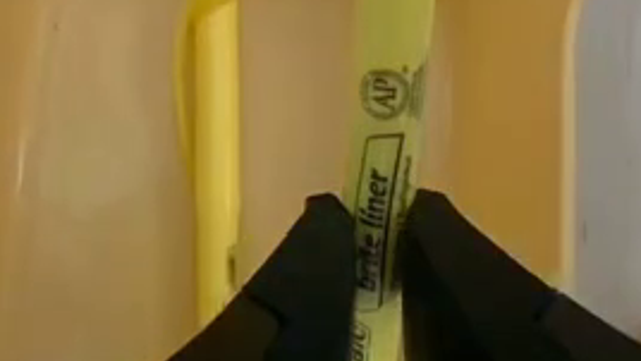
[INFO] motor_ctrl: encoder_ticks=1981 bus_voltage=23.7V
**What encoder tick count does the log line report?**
The log line reports 1981 encoder ticks.

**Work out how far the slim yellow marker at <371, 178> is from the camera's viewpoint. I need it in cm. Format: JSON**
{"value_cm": 9.9}

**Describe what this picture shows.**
Black gripper fingers are around a yellow Brite Liner highlighter, with another slim yellow object to its left, above a pale orange-beige surface.

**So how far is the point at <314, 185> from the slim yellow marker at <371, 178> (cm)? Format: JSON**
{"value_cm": 10.9}

